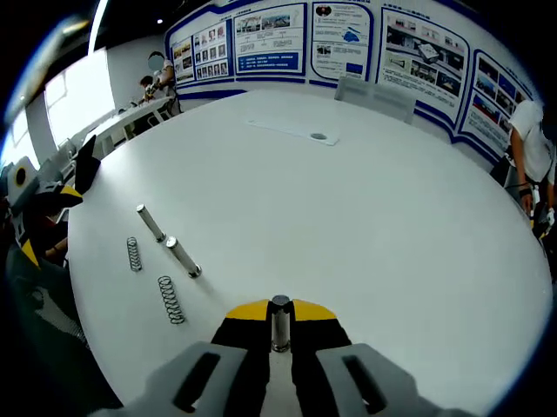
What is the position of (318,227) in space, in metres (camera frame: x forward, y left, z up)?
(0.222, -0.045, -0.016)

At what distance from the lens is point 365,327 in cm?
13.7

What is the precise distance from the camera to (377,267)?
182mm

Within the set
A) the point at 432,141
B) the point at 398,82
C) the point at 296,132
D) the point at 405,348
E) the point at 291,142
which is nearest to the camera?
the point at 405,348

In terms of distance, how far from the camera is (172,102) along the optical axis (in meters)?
1.799

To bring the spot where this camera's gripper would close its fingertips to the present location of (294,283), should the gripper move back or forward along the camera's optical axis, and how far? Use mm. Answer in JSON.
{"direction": "forward", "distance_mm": 47}

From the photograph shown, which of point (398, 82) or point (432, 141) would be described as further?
point (398, 82)

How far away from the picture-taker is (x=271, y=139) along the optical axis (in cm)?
39.8

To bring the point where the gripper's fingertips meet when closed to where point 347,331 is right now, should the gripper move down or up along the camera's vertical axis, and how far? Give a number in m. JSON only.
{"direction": "down", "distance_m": 0.046}

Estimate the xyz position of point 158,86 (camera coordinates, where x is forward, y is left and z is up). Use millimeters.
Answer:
(1541, 1611, 1677)

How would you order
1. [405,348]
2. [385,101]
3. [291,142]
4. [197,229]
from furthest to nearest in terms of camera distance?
[385,101]
[291,142]
[197,229]
[405,348]

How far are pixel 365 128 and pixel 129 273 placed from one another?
2.211 ft

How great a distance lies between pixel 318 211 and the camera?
0.240 metres

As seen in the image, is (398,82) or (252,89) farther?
(252,89)

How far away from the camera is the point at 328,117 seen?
1.788 feet

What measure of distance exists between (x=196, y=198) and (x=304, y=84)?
7.334 feet

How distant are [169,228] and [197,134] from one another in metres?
0.346

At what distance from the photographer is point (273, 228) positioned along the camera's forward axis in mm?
221

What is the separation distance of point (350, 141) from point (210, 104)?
0.712m

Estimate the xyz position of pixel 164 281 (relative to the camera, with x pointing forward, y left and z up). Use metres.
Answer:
(0.164, 0.132, -0.076)

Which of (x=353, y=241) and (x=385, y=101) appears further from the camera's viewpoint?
(x=385, y=101)

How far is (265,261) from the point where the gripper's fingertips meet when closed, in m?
0.068

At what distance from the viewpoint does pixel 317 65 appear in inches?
60.85

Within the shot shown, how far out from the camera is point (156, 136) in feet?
1.579

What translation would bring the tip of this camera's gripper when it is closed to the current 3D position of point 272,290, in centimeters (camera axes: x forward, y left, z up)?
(4.1, 1.3, -1.2)

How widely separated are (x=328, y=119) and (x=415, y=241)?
474 mm

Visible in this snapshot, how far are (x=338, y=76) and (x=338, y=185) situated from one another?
1.999 metres
